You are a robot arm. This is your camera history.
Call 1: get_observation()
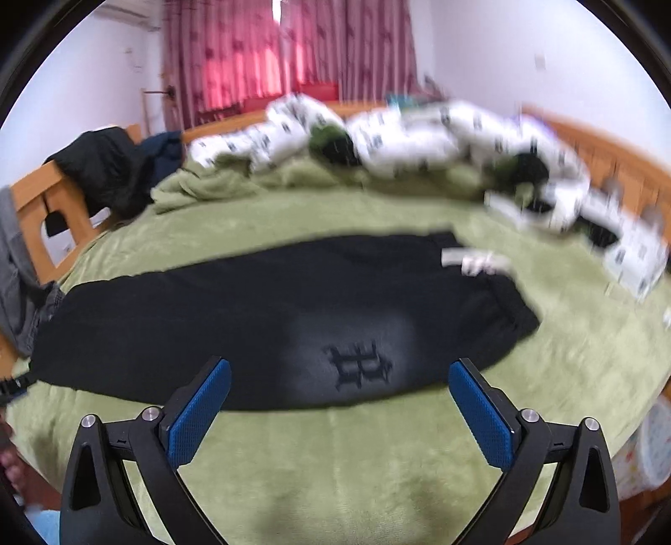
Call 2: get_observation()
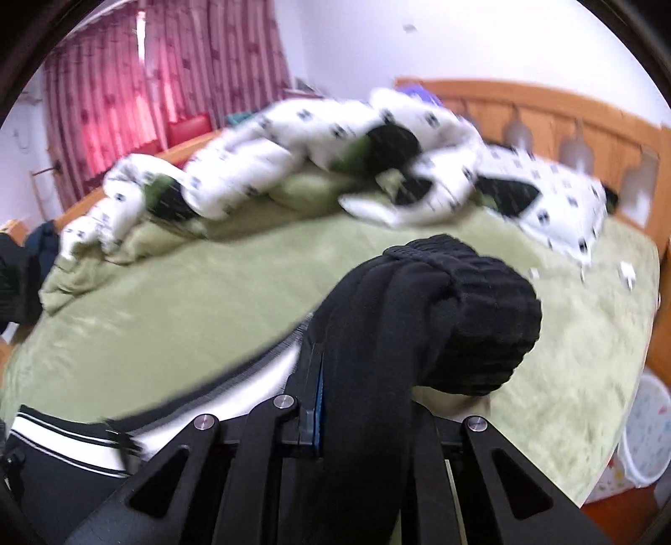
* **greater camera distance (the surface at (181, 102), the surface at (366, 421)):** The surface at (181, 102).
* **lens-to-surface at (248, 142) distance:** 47.5 centimetres.
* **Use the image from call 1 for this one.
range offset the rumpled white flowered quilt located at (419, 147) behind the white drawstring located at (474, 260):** 19.0 centimetres.
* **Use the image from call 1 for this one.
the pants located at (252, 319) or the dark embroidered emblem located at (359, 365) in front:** The dark embroidered emblem.
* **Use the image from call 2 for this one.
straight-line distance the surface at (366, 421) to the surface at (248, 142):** 57.4 centimetres.
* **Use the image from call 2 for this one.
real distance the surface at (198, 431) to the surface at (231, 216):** 57.9 centimetres.
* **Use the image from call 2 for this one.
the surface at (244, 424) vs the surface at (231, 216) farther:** The surface at (231, 216).
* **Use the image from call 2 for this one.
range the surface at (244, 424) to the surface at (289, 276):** 36.1 centimetres.
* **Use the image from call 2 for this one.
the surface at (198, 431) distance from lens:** 6.1 centimetres.
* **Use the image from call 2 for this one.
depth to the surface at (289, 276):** 42.3 centimetres.
